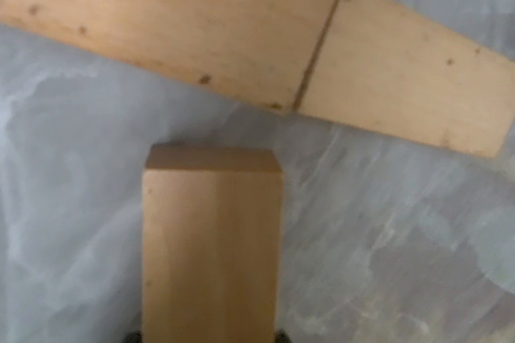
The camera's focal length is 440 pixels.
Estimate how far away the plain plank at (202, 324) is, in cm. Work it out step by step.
Physical span ≈ 2.5 cm
Opposite edges: (142, 324), (274, 325)
Apparent span = sqrt((274 - 142)^2 + (325 - 324)^2) = 132 px
Depth = focal length * physical span / apparent span = 440 * 2.5 / 132 = 8.3 cm
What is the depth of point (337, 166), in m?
0.114
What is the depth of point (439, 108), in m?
0.102
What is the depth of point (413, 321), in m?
0.161
